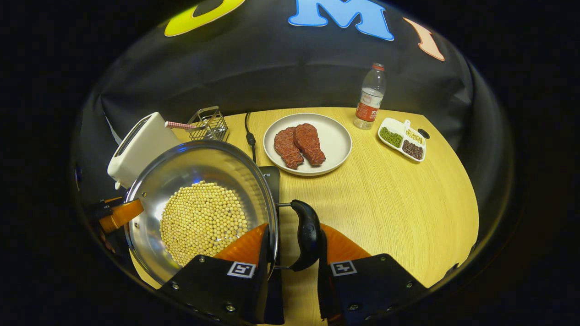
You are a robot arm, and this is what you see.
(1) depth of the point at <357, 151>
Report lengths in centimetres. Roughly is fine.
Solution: 33 cm
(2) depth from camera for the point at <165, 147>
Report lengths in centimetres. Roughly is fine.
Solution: 26 cm
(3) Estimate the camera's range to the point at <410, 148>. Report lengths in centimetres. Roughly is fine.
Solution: 31 cm
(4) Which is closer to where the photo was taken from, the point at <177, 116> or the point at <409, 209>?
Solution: the point at <409, 209>
